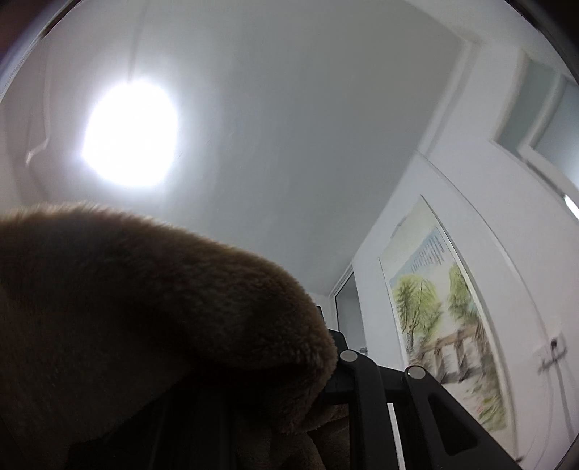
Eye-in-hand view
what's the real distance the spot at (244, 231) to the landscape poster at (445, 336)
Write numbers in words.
Seven feet.
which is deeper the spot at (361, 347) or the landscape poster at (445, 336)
The spot at (361, 347).
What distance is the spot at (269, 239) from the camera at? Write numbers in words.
Eight feet.
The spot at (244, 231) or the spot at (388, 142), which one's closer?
The spot at (388, 142).
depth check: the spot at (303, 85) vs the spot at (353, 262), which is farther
The spot at (353, 262).
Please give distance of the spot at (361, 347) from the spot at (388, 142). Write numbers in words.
Seven feet.
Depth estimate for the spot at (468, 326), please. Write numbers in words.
Three feet.
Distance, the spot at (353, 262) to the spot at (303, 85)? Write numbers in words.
Seven feet.
